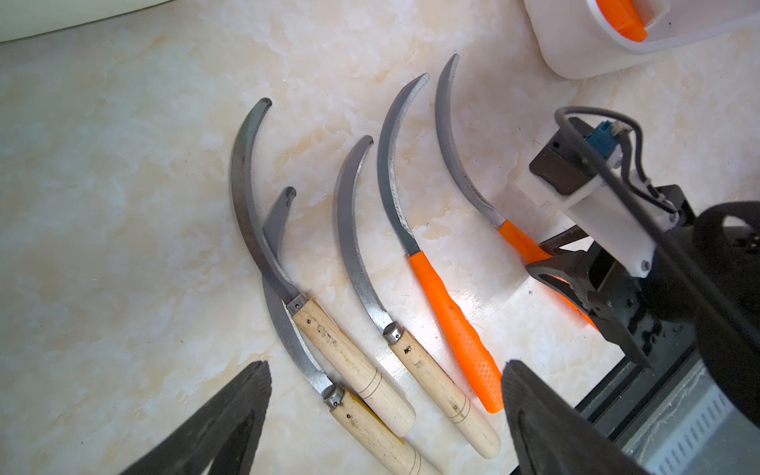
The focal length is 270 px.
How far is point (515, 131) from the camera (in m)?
0.27
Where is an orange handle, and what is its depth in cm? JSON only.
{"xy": [473, 357], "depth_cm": 23.1}
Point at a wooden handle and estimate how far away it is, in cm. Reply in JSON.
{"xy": [471, 422], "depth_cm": 22.1}
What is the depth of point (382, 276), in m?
0.24
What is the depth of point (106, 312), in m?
0.19
